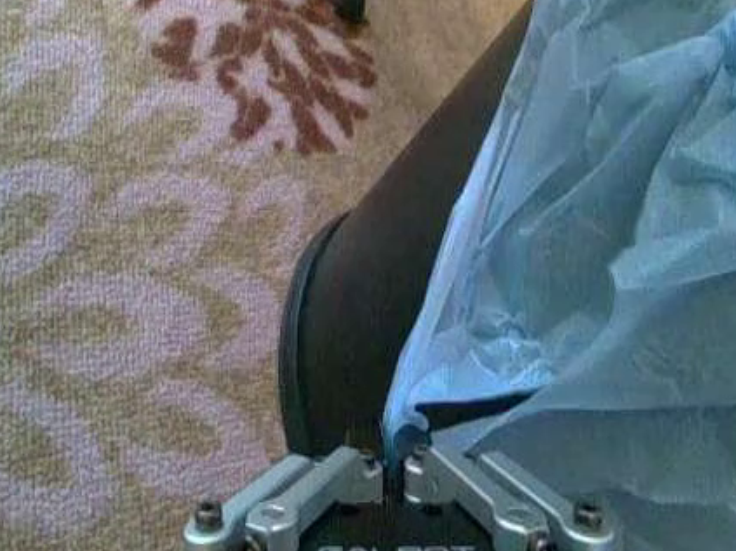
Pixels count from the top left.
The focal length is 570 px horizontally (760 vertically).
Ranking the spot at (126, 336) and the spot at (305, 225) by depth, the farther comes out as the spot at (305, 225).
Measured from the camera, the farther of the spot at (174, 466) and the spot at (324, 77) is the spot at (324, 77).
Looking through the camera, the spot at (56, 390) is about 267 mm away.
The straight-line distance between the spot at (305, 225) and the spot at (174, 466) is 154 mm.
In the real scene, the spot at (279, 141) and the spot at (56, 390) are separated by 197 mm, point to point.
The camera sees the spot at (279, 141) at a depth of 404 mm.
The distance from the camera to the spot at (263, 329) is 344 mm.
